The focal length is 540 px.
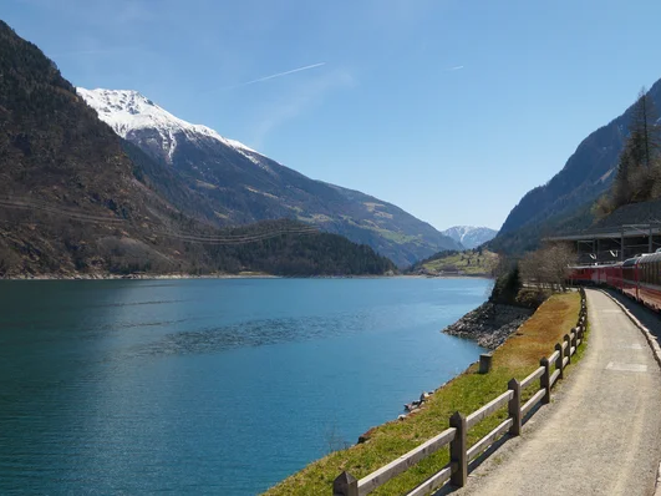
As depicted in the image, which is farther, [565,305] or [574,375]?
[565,305]

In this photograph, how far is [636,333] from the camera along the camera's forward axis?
37.5 meters

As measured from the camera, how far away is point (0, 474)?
2743cm

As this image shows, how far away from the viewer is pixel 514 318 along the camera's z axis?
7966cm

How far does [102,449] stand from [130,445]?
149cm

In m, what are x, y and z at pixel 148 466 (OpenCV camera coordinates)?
(-9.51, 11.43, 28.38)

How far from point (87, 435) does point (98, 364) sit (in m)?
26.3

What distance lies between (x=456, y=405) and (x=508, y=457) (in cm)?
965

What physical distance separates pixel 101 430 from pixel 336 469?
73.8ft

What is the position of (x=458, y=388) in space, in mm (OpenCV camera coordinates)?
(6530, 7136, 27851)

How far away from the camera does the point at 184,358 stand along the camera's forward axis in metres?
63.7

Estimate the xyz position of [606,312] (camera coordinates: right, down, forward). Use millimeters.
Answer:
(26033, 6041, 51679)

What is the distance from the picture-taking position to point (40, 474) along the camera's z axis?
27378mm

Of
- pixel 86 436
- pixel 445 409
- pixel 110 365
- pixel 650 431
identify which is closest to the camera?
pixel 650 431

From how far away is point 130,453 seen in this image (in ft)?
100

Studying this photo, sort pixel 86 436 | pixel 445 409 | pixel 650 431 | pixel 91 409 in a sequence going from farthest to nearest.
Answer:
1. pixel 91 409
2. pixel 86 436
3. pixel 445 409
4. pixel 650 431

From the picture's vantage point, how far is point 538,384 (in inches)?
946

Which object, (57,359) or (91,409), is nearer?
(91,409)

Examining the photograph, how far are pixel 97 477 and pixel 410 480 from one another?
18.6 metres

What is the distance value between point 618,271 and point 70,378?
70466mm

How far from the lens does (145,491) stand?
25.4 meters

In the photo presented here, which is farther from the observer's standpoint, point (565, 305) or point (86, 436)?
point (565, 305)

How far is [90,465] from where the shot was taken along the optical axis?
93.8ft
